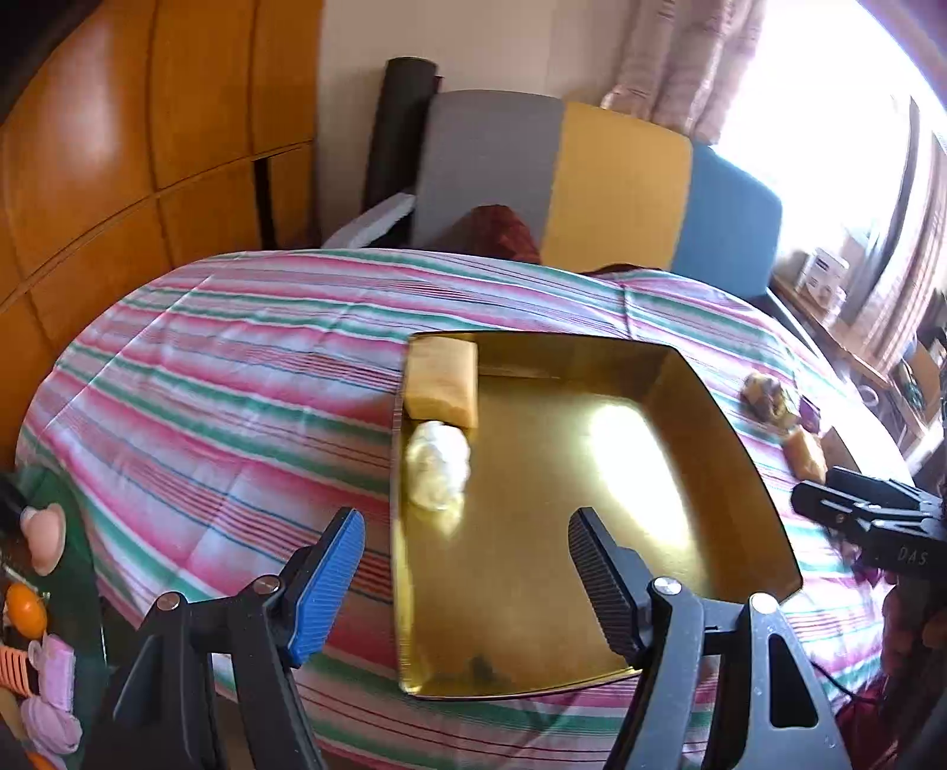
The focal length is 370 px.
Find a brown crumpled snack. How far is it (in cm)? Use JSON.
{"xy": [767, 394], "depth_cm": 34.6}
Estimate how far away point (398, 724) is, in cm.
14.9
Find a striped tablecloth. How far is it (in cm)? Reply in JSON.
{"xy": [225, 379], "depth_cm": 32.6}
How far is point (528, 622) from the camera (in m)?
0.201
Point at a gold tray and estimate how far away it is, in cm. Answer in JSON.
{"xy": [699, 385], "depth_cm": 29.2}
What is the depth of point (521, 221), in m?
0.896
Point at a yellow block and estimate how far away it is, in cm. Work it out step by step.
Pixel: (443, 379)
Edges: (402, 382), (477, 383)
Span in pixels = √((477 - 402)² + (383 - 382)²) = 75 px
Physical span ≈ 6.0 cm
Distance from the camera = focal length × physical span / span in pixels = 370 × 6.0 / 75 = 29.6 cm
